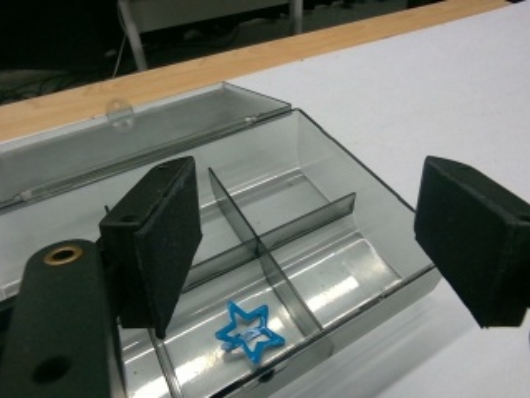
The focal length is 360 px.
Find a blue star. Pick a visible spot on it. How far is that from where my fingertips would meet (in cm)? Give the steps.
Where the fingertips would meet: at (315, 205), depth ≈ 11.2 cm
Blue star: at (237, 340), depth ≈ 15.7 cm
Ahead = object depth − fingertip depth = 15.7 − 11.2 = 4.5 cm
Right of the fingertips ≈ -3.0 cm
Down from the fingertips ≈ 6.0 cm
Straight-line distance = √(ahead² + right² + down²) = √(4.5² + (-3.0)² + 6.0²) = 8.1 cm
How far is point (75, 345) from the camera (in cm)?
5.0
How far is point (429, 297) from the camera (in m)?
0.180
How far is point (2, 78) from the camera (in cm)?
174.2
